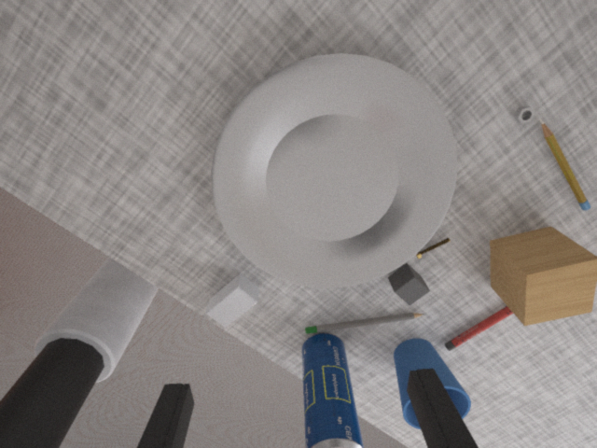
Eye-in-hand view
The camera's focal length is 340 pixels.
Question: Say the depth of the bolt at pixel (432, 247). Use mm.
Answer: 357 mm

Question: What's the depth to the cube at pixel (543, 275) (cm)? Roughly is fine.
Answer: 31 cm

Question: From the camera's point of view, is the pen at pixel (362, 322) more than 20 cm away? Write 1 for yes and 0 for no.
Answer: 1

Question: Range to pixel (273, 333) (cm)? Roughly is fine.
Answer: 41 cm

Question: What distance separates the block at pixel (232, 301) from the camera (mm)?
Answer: 356 mm

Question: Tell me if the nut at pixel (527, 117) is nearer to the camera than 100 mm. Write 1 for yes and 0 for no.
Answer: 0

